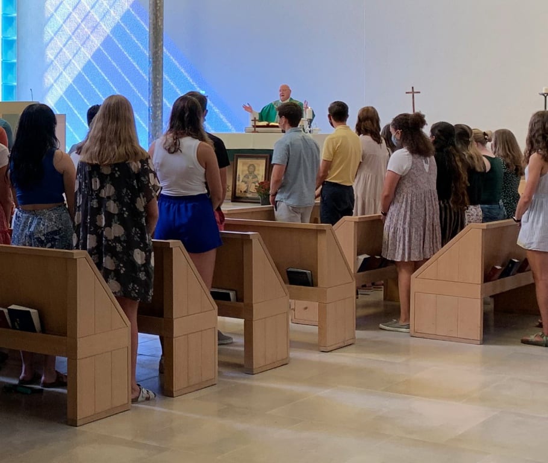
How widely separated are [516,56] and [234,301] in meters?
7.61

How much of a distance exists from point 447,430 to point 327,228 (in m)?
1.78

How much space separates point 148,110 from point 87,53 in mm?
2491

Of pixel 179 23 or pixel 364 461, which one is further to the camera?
pixel 179 23

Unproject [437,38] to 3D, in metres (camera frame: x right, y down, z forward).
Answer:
(2.16, -2.55, 12.35)

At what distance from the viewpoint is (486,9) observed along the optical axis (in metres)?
11.9

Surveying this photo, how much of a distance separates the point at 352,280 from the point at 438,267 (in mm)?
621

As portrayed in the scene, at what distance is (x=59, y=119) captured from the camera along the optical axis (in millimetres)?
9156

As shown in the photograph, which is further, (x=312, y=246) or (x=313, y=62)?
(x=313, y=62)

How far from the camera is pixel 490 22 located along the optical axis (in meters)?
11.9

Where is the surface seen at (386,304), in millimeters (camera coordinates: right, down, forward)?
(907, 591, 7559)

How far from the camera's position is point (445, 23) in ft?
40.2

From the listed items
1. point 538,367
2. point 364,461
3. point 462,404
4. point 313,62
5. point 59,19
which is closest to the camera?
point 364,461

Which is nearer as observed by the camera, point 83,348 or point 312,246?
point 83,348

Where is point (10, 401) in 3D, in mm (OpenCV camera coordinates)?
(-1307, 844, 4641)

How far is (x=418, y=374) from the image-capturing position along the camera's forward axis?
5.30 metres

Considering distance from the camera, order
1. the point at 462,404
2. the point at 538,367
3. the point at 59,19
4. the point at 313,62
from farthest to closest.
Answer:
the point at 59,19 > the point at 313,62 > the point at 538,367 > the point at 462,404

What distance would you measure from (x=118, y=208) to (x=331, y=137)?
119 inches

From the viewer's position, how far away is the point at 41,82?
17859mm

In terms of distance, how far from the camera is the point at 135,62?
16.5 meters

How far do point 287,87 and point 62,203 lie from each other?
5226 millimetres

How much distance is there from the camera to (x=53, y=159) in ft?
15.3

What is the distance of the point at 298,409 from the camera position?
14.9 feet
